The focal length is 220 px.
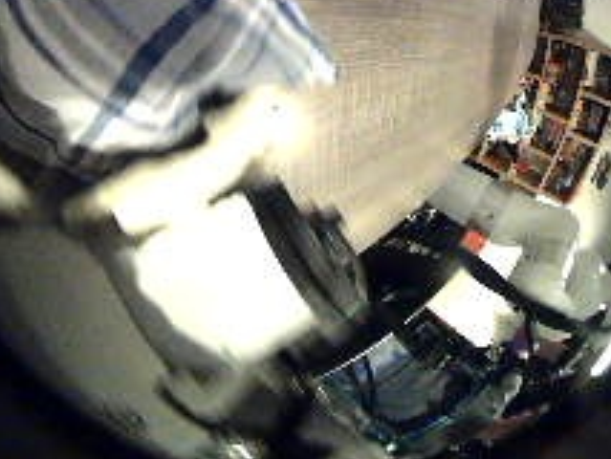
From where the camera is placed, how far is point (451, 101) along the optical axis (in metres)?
0.122

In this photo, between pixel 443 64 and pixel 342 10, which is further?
pixel 443 64

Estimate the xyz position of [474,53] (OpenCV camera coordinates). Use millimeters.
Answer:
(137, -113, 100)

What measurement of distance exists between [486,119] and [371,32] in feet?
0.863

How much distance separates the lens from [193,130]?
0.191 ft

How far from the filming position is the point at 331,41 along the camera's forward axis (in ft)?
0.166

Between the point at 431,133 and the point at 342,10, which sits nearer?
the point at 342,10

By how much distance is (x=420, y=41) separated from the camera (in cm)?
6.7

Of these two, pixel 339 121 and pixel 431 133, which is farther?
pixel 431 133

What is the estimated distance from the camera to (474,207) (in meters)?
0.301

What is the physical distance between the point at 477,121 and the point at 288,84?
0.809 ft

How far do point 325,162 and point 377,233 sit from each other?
0.114 meters

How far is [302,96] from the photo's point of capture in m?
0.062

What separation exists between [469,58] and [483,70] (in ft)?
0.167

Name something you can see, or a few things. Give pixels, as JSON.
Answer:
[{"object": "cloth", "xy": [110, 10]}]

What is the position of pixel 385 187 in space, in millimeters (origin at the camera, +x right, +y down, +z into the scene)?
(52, -24, 141)

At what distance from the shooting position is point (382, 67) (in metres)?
0.069

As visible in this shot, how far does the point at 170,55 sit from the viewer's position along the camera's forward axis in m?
0.036
